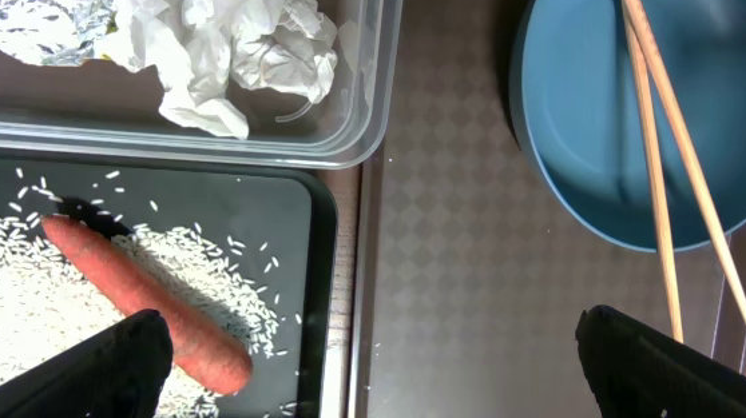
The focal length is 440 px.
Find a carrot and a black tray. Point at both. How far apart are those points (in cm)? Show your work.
Carrot: pixel (211, 357), depth ≈ 22.6 cm
Black tray: pixel (262, 204), depth ≈ 24.8 cm
Offset in the image plane ≈ 8.1 cm
Depth offset = 24.8 - 22.6 = 2.2 cm
Straight-line distance = √(offset in the image plane² + depth offset²) = √(8.1² + 2.2²) = 8.4 cm
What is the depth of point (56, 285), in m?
0.23
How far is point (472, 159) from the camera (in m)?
0.27
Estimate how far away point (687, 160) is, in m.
0.25
